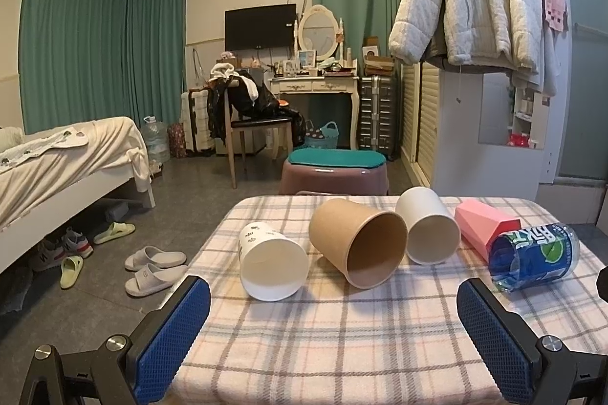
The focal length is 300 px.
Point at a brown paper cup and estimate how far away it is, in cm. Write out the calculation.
Pixel: (364, 252)
Edge pixels: (309, 232), (402, 257)
Size in pixels = sqrt((402 - 309)^2 + (257 - 232)^2) = 96 px
Physical size ≈ 11.3 cm
Depth = focal length * physical size / size in pixels = 300 * 11.3 / 96 = 35.3 cm
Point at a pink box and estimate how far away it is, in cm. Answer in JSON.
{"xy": [481, 222], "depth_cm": 35.2}
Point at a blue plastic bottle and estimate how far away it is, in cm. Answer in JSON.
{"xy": [527, 257], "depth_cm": 26.2}
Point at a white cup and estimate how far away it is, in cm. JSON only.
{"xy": [274, 266], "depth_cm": 29.1}
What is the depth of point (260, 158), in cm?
259.7
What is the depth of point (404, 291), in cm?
31.1
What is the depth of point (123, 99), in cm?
290.5
